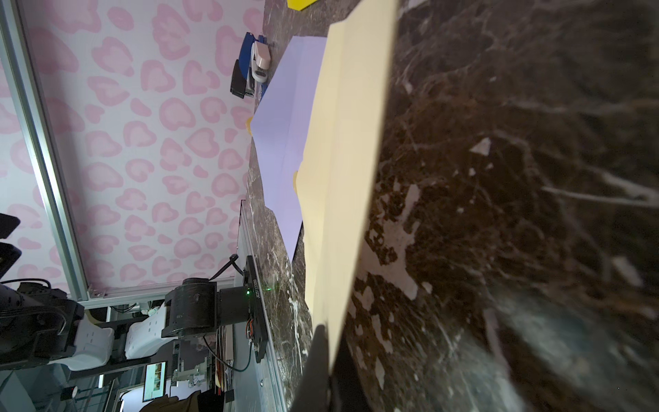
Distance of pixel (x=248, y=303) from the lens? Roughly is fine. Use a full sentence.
Pixel (x=248, y=303) is at a depth of 0.44 meters.
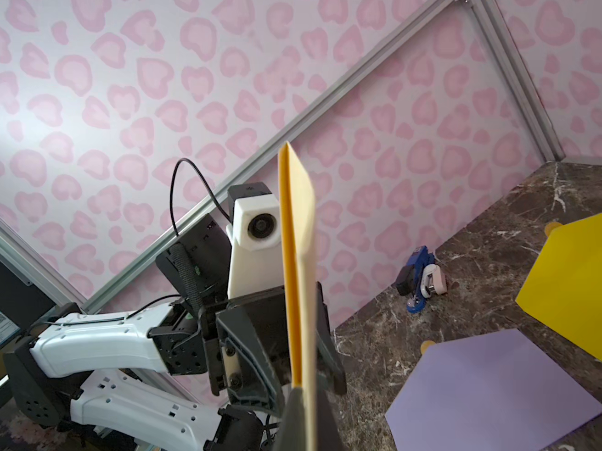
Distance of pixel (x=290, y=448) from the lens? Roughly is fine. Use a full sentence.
Pixel (x=290, y=448) is at a depth of 0.07 meters.
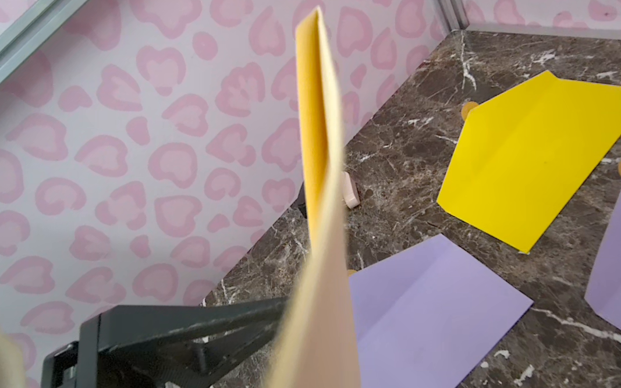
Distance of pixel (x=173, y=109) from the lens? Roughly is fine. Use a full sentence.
Pixel (x=173, y=109) is at a depth of 0.60 meters.
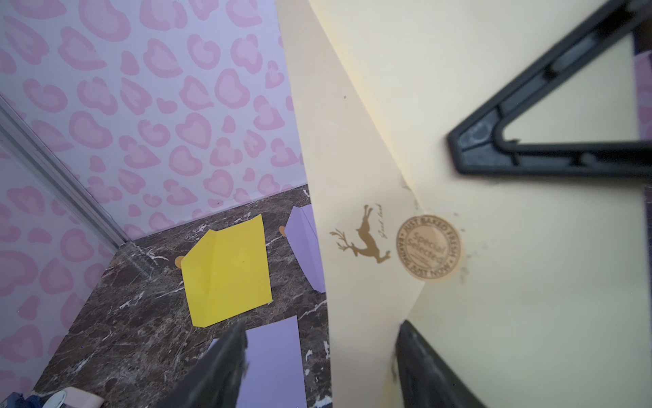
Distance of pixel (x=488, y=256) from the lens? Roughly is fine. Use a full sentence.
Pixel (x=488, y=256) is at a depth of 0.08 meters.
